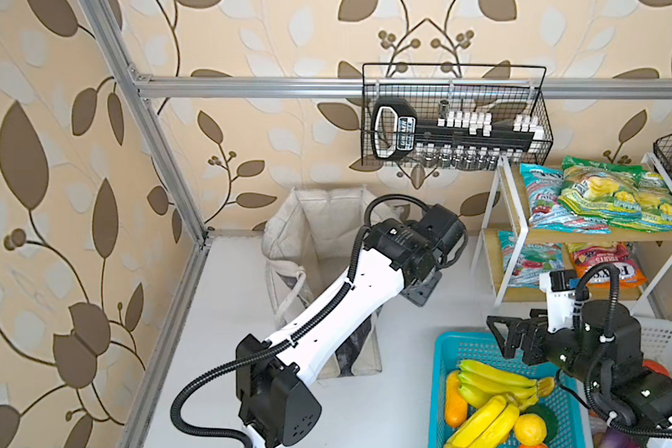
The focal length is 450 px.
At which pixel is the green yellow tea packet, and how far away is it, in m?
(592, 188), 0.756 m
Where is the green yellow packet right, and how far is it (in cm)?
(660, 209), 76.2 cm
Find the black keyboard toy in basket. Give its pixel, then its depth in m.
(459, 136), 0.845 m
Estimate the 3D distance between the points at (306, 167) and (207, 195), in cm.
27.8
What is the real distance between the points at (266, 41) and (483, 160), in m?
0.481
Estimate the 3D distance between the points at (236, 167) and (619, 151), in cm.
91.9
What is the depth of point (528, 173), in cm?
83.8
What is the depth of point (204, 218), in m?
1.244
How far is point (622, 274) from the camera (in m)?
0.905
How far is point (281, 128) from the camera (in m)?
1.023
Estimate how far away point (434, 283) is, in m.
0.753
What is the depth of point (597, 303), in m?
0.600
